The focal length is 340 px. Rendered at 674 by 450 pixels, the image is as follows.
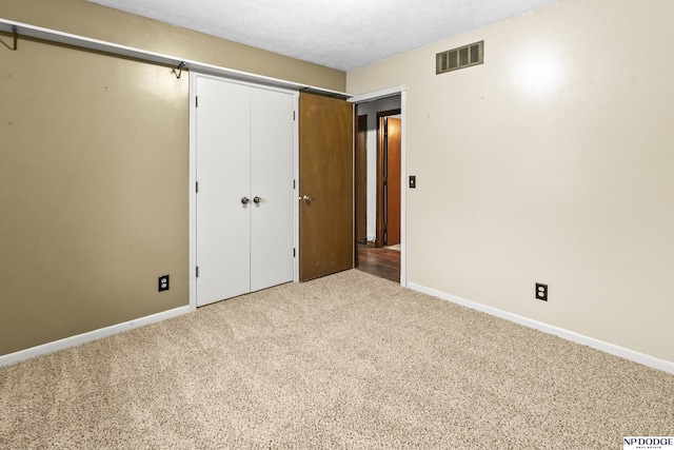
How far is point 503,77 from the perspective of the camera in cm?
277

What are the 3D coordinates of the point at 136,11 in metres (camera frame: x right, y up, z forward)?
(-1.51, 1.61, 2.57)

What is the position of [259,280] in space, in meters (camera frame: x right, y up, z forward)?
(-0.80, -0.57, 3.52)

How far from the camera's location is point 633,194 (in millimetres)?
2189

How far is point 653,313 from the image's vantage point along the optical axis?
2.16 metres

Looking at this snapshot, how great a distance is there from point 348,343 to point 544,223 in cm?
174

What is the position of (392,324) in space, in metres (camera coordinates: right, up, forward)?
(0.45, -0.80, 2.77)

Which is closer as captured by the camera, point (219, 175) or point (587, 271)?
point (587, 271)

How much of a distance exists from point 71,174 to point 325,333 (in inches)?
83.9

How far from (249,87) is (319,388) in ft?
8.89

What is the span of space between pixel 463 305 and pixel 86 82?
11.5 ft

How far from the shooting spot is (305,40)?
3.15m

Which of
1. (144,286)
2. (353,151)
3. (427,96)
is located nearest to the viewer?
(144,286)

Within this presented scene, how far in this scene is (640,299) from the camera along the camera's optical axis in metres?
2.20

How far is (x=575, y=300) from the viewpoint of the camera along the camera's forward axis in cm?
248

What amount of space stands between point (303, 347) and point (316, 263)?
64.2 inches

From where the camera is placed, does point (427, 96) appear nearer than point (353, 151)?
Yes

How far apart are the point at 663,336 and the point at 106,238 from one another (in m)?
3.81

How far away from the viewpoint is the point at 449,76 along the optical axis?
3145 millimetres

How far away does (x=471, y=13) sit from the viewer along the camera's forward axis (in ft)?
8.58

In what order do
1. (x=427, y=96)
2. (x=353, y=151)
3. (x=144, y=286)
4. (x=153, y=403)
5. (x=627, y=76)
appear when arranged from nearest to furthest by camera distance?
(x=153, y=403)
(x=627, y=76)
(x=144, y=286)
(x=427, y=96)
(x=353, y=151)

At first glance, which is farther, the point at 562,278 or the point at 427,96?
the point at 427,96

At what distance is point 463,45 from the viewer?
9.87ft
